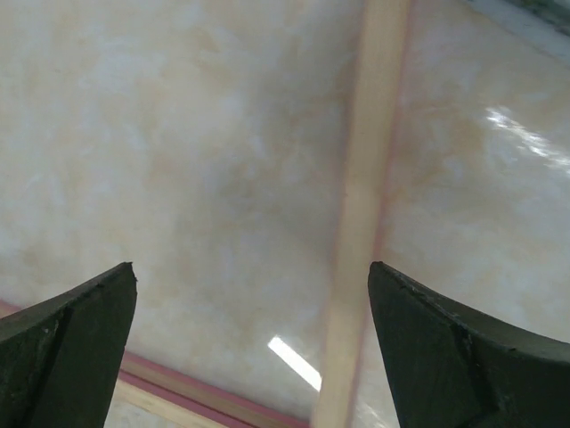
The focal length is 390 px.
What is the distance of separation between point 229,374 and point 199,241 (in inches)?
3.35

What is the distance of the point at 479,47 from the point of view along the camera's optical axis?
6.20 inches

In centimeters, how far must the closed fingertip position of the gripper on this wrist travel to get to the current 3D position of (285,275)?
6.3

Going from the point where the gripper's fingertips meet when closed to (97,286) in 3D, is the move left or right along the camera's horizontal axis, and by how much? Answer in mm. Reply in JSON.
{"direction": "left", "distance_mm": 42}

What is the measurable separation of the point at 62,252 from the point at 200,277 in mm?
120

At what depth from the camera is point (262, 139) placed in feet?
0.651

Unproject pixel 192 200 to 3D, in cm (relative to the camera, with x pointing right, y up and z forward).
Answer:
(-5.4, 0.8, 22.1)

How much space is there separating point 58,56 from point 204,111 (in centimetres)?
11.5

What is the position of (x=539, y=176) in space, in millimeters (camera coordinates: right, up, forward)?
(101, 15, 159)

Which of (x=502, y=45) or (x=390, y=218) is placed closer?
(x=502, y=45)

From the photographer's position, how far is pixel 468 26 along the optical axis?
15.8cm

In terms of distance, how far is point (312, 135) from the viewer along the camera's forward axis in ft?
0.620

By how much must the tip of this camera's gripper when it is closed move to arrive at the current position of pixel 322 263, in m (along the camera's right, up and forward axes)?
(0.032, -0.004, 0.051)

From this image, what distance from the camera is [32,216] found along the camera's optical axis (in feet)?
0.905

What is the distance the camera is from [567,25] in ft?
0.483

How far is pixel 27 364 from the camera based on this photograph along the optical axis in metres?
0.074

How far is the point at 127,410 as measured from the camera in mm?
277

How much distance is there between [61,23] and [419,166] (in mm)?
230

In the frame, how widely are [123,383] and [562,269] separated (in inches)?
10.14

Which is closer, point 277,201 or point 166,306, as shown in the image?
point 277,201

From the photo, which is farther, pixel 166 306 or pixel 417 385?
pixel 166 306

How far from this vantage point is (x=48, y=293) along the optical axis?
0.286 m

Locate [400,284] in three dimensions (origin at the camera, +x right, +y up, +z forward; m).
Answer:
(0.035, -0.022, 0.119)

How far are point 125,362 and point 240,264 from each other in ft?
0.413

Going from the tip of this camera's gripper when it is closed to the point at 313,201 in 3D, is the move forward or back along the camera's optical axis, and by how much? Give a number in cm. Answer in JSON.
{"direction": "forward", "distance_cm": 4.7}

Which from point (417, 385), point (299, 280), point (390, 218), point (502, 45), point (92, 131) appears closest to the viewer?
point (417, 385)

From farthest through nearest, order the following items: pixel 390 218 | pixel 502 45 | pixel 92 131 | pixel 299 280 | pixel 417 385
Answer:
pixel 92 131 > pixel 299 280 > pixel 390 218 > pixel 502 45 > pixel 417 385
